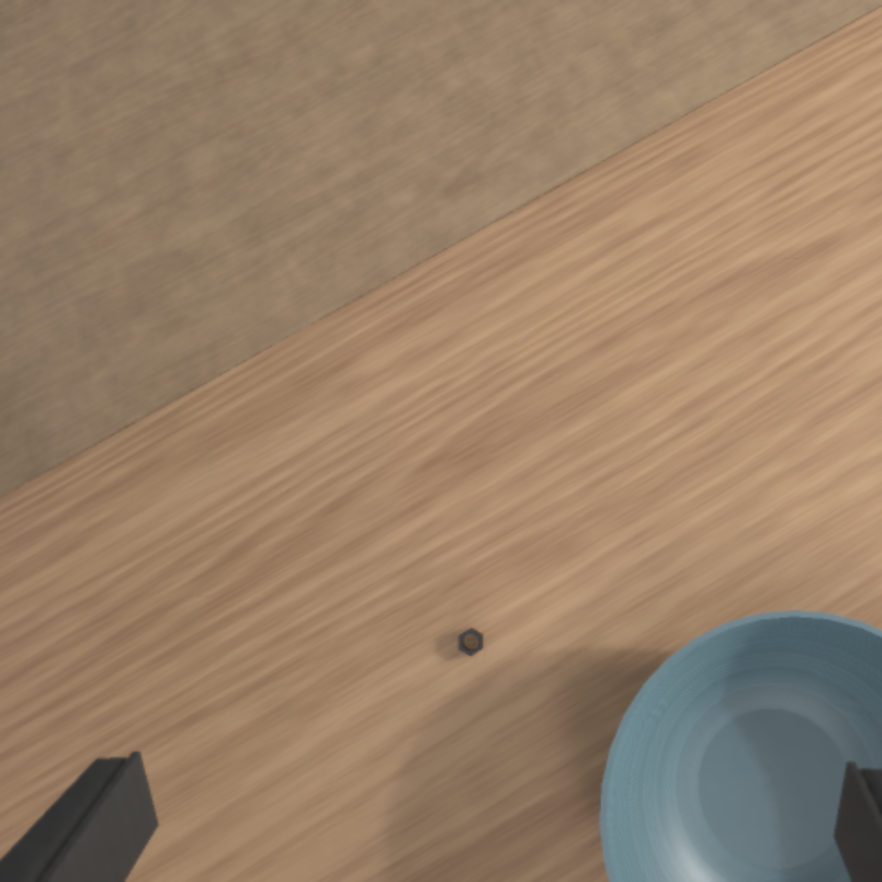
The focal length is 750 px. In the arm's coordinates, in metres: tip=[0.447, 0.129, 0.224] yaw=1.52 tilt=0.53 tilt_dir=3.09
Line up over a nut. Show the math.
Nut: at (462, 642)
Where the gripper would land: (542, 622)
Error right in the picture: about -0.044 m
Error up in the picture: about -0.010 m
Picture right, in the arm's axes = (cos(yaw), sin(yaw)) = (cos(1.52), sin(1.52)) = (0.051, 0.999)
Picture up, in the arm's axes = (-sin(yaw), cos(yaw)) = (-0.999, 0.051)
Move = error right * picture right + error up * picture up = -0.044 * (0.051, 0.999) + (-0.010) * (-0.999, 0.051) = (0.008, -0.044) m
New position = tip + move = (0.447, 0.129) + (0.008, -0.044) = (0.455, 0.085) m
Distance to move = sqrt(0.008^2 + (-0.044)^2) = 0.045 m
Already lined up (within 0.02 m)? 0.045 >= 0.02, so no
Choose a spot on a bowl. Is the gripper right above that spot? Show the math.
Bowl: at (780, 750)
Where the gripper would land: (542, 622)
Error right in the picture: about 0.125 m
Error up in the picture: about -0.065 m
Picture right, in the arm's axes = (cos(yaw), sin(yaw)) = (cos(1.52), sin(1.52)) = (0.051, 0.999)
Picture up, in the arm's axes = (-sin(yaw), cos(yaw)) = (-0.999, 0.051)
Move = error right * picture right + error up * picture up = 0.125 * (0.051, 0.999) + (-0.065) * (-0.999, 0.051) = (0.071, 0.122) m
New position = tip + move = (0.447, 0.129) + (0.071, 0.122) = (0.518, 0.251) m
Distance to move = sqrt(0.071^2 + 0.122^2) = 0.141 m
Lined up (within 0.02 m)? 0.141 >= 0.02, so no
